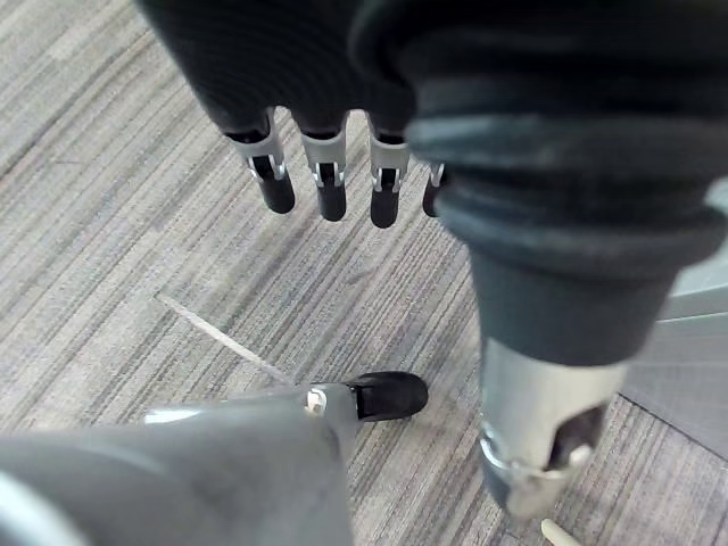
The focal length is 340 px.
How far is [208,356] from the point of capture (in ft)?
1.663

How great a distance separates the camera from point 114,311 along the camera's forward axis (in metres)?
0.506

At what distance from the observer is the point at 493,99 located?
0.066 meters

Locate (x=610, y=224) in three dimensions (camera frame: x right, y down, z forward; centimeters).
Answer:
(4.9, -1.2, 7.1)

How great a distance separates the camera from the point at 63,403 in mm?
474

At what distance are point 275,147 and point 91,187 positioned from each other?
607mm

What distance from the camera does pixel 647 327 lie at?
8.8cm

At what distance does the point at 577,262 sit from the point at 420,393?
0.464 meters

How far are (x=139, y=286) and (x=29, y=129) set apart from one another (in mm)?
321

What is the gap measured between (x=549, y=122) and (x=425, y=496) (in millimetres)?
548

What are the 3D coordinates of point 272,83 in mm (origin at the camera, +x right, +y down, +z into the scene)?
(-18, -36, 63)

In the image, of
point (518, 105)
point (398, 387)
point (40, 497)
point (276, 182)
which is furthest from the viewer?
point (398, 387)

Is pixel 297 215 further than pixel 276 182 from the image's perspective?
Yes

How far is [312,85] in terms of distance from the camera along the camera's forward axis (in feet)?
0.202

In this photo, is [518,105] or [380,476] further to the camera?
[380,476]

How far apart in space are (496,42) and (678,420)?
0.649m

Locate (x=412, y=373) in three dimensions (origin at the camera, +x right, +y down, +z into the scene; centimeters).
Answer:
(6.0, 14.0, 52.8)

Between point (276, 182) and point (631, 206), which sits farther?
point (276, 182)

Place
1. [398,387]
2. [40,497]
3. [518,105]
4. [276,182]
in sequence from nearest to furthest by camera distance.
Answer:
[518,105], [40,497], [276,182], [398,387]

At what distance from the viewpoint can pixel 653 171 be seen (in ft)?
0.210

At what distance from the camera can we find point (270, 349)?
0.516 meters

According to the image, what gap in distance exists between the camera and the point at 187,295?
1.708ft

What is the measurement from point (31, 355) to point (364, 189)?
544 mm
